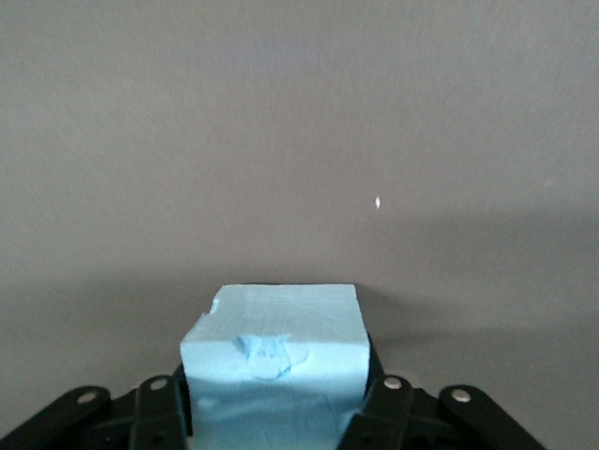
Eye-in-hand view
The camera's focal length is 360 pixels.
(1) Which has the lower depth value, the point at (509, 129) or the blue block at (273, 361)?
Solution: The blue block at (273, 361) is closer to the camera.
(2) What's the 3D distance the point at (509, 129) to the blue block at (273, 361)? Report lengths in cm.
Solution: Roughly 13.9 cm.
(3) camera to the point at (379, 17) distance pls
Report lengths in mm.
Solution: That's 155 mm.
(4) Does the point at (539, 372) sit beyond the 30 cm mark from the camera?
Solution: Nope.
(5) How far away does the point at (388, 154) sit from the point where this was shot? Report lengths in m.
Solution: Its depth is about 0.164 m.
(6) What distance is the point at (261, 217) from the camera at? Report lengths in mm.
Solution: Close to 173 mm.
